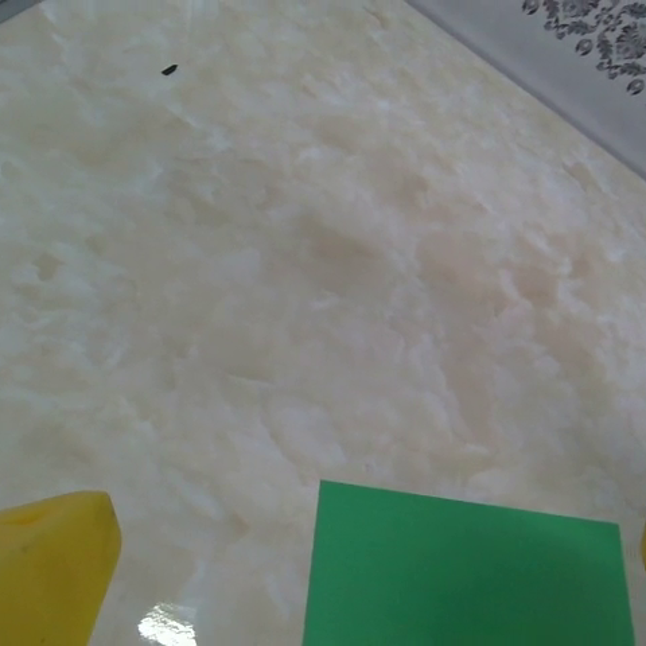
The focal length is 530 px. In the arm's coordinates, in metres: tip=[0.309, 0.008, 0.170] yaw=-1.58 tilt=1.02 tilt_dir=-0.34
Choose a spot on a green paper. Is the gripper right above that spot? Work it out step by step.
Green paper: pixel (411, 571)
Spot straight below the gripper: (204, 565)
Error right in the image ≈ 0.096 m
Error up in the image ≈ 0.001 m
Image right, in the arm's axes = (cos(yaw), sin(yaw)) = (cos(-1.58), sin(-1.58)) = (-0.009, -1.000)
Image up, in the arm's axes = (-sin(yaw), cos(yaw)) = (1.000, -0.009)
Move = error right × image right + error up × image up = 0.096 × (-0.009, -1.000) + 0.001 × (1.000, -0.009) = (0.000, -0.096) m
Goal = tip + move = (0.309, 0.008) + (0.000, -0.096) = (0.309, -0.088) m
Distance to move = √(0.000² + (-0.096)²) = 0.096 m
Lined up (within 0.02 m)? 0.096 ≥ 0.02, so no
